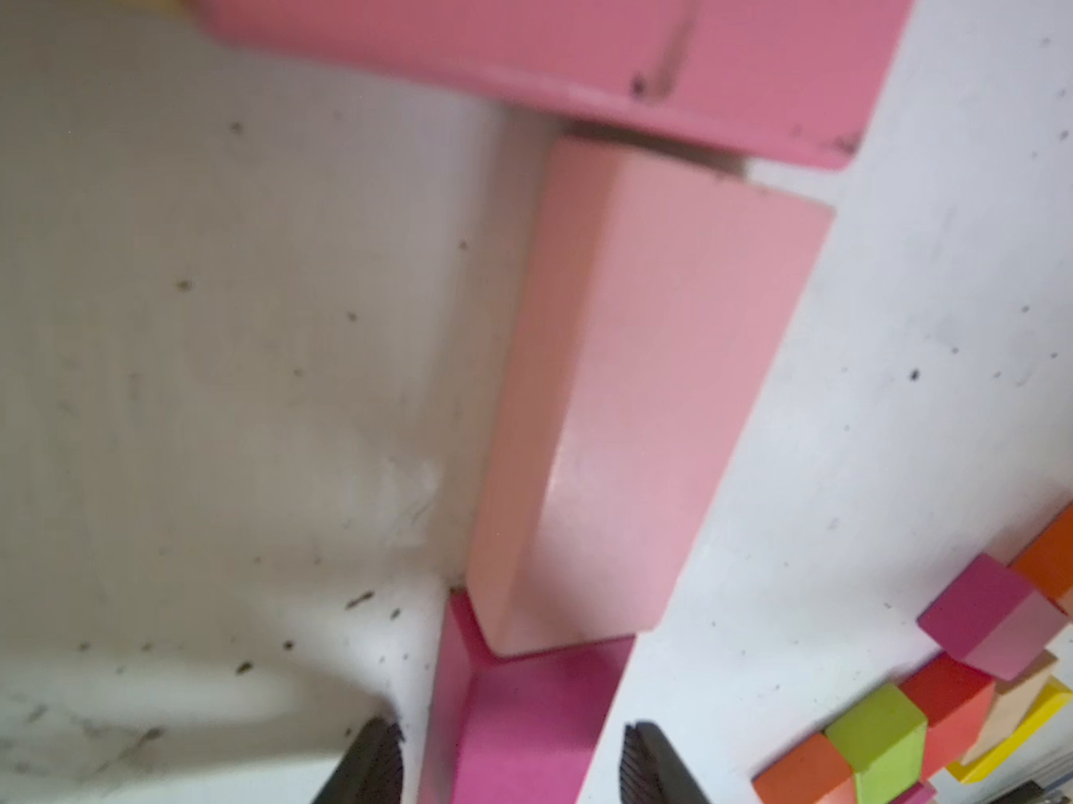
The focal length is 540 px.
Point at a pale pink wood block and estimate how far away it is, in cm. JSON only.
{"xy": [674, 256], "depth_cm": 5.4}
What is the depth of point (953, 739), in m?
0.202
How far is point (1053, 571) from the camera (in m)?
0.168
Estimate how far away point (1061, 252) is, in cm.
10.0
